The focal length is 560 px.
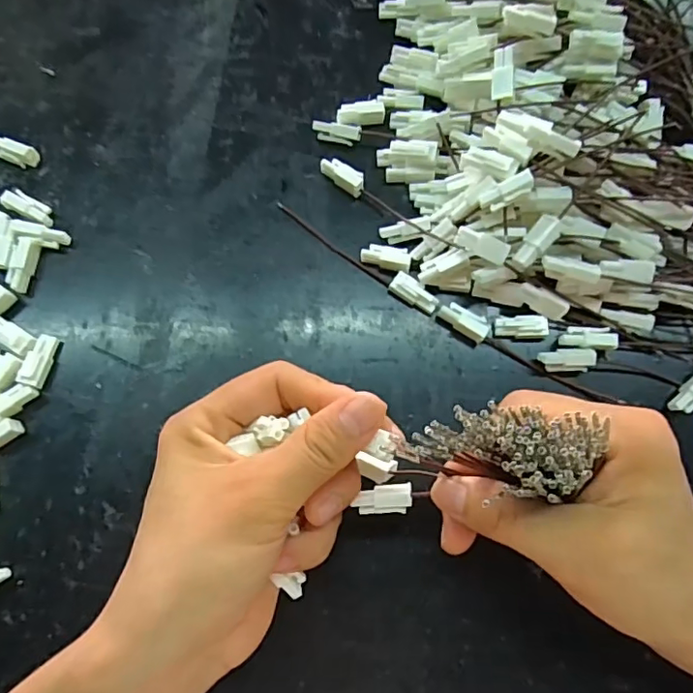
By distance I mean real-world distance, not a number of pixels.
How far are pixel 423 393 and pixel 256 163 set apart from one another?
15.1 centimetres

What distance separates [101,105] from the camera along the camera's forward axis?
0.996 ft

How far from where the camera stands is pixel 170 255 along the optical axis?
28.2 centimetres

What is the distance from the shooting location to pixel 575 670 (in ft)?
0.780

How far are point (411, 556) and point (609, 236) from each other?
17.1cm

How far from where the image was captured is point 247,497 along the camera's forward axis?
182mm

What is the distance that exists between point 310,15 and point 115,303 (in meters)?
0.200

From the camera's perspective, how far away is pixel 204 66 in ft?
1.031

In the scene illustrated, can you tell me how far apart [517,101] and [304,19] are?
0.451ft

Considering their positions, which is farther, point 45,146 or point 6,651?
point 45,146

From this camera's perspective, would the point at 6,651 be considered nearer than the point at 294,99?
Yes

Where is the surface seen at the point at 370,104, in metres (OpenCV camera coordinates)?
(0.013, -0.130, 0.298)

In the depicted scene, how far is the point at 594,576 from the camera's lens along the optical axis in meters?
0.182

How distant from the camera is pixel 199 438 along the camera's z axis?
20.0 centimetres

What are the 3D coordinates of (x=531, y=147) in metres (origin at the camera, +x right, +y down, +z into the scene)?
(0.084, -0.090, 0.252)

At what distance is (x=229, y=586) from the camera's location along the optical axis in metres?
0.177

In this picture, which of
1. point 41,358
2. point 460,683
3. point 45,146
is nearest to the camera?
point 460,683

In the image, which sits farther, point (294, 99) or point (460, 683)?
point (294, 99)

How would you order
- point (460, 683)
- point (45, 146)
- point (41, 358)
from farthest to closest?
1. point (45, 146)
2. point (41, 358)
3. point (460, 683)

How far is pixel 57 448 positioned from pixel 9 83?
0.680 feet

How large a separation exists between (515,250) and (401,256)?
0.054 m

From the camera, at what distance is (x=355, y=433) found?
0.646ft

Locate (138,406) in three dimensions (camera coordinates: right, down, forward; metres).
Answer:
(-0.098, 0.029, 0.264)
